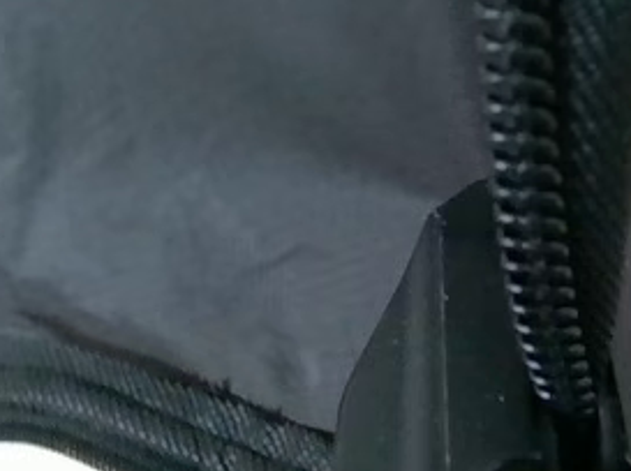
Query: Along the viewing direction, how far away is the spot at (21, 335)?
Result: 6.5 inches
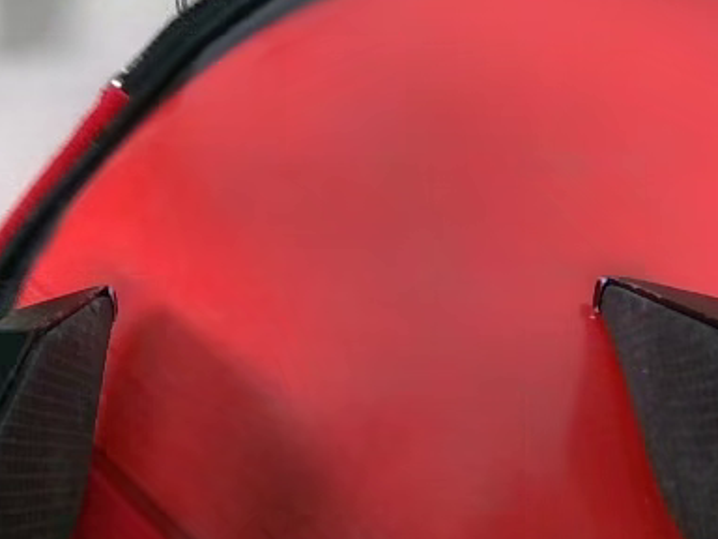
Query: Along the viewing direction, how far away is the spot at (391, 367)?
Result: 4.1 inches
